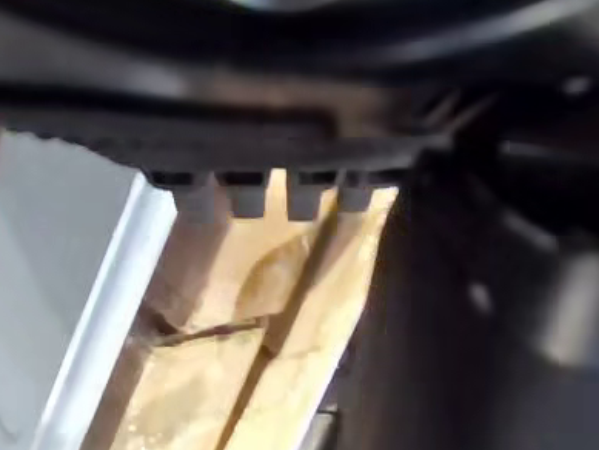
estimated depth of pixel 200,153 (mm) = 71
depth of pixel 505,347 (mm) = 47
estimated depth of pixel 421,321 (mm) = 55
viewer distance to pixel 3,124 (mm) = 61
